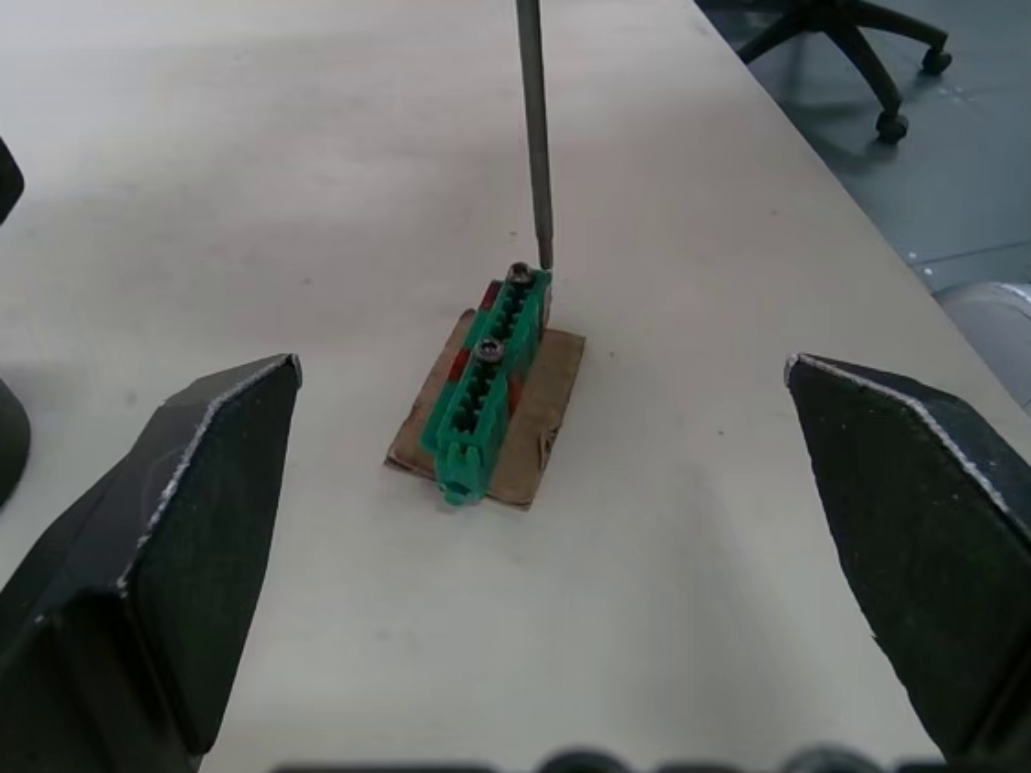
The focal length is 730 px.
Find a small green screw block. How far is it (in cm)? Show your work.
Position in the image: (471, 416)
Edges: (449, 370), (520, 395)
Apparent span = sqrt((520 - 449)^2 + (395 - 370)^2) = 75 px
Real span ≈ 1.4 cm
Distance = focal length * real span / apparent span = 730 * 1.4 / 75 = 13.6 cm
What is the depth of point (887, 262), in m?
0.17
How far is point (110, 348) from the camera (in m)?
0.15
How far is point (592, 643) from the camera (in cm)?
11.0
